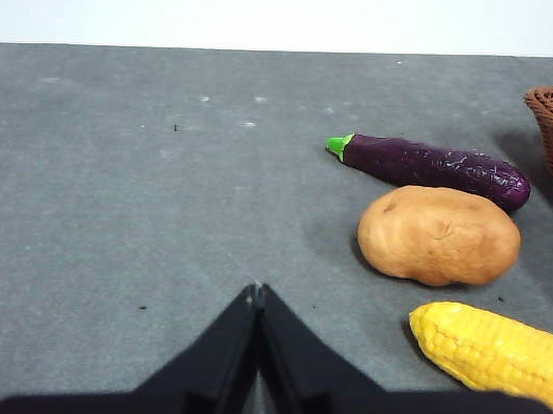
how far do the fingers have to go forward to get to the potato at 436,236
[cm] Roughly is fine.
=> Projected onto the approach axis, the distance from the fingertips to the potato at 436,236 comes to 14 cm.
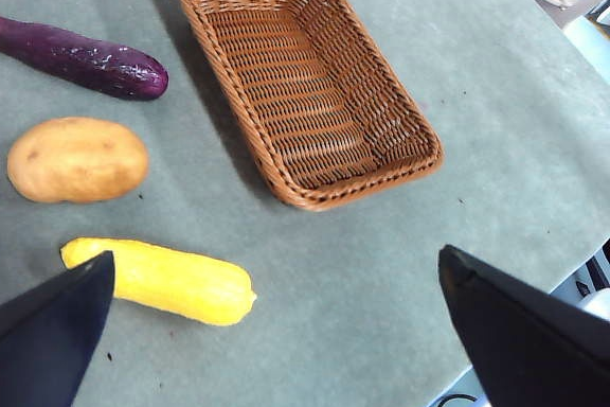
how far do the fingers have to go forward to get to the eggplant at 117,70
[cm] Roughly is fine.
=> Projected onto the approach axis, the distance from the fingertips to the eggplant at 117,70 comes to 29 cm.
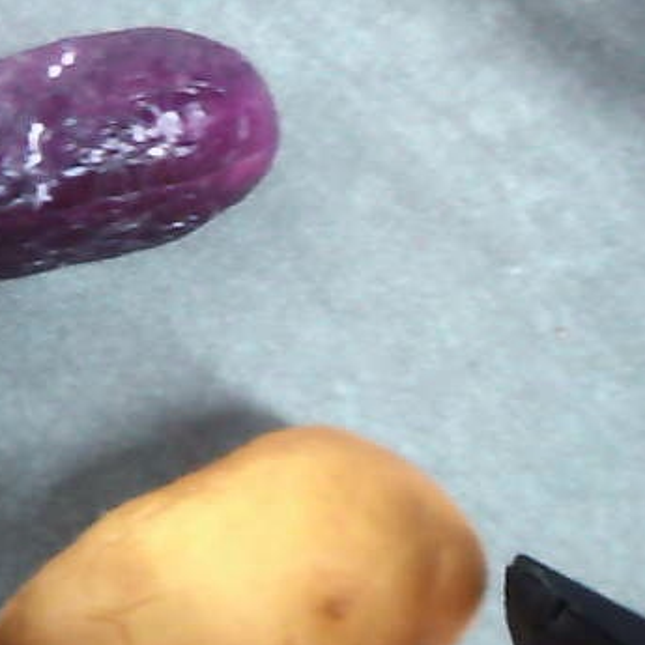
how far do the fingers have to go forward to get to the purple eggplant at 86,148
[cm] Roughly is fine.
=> Projected onto the approach axis, the distance from the fingertips to the purple eggplant at 86,148 comes to 6 cm.
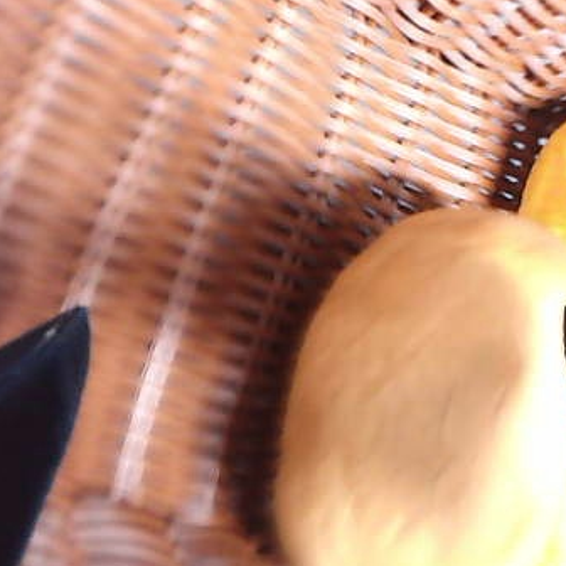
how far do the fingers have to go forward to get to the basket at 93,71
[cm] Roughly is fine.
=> Projected onto the approach axis, the distance from the fingertips to the basket at 93,71 comes to 6 cm.
